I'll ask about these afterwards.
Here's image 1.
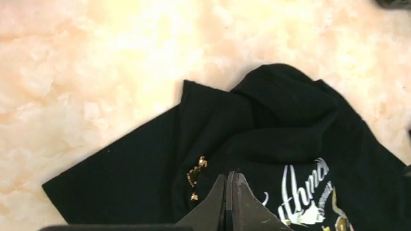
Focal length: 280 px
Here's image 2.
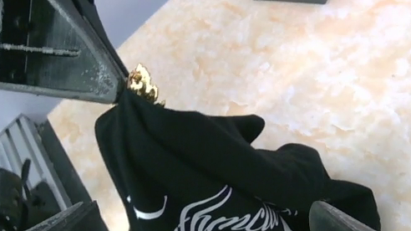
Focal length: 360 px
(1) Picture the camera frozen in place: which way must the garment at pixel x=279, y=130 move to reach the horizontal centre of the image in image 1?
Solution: left
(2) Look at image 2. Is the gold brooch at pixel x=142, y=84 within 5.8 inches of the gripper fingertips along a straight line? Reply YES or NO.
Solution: YES
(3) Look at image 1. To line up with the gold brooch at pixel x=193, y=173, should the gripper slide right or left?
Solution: left
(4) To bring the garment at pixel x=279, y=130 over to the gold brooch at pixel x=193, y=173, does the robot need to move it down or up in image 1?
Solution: down
